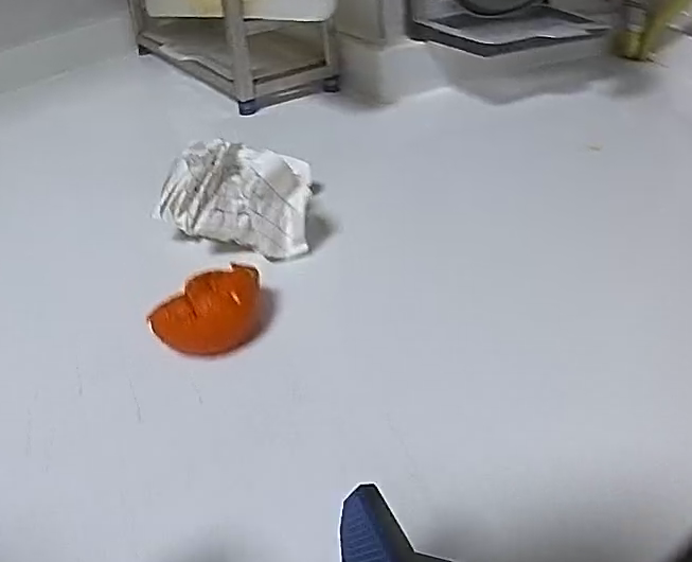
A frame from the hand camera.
* **the surface at (x=212, y=288) rearward offset from the surface at (x=338, y=501) (centimeters):** 4.4
* **viewer distance to the surface at (x=173, y=391) (centimeters):** 23.3
* **the surface at (x=486, y=224) depth estimate (centimeters):** 32.7
* **d_depth(the surface at (x=635, y=122), the surface at (x=39, y=258)) (centimeters):** 13.7
* **camera depth of the surface at (x=13, y=443) (centimeters):** 21.0
* **line length the surface at (x=173, y=391) to the surface at (x=635, y=122) (centimeters):** 38.8
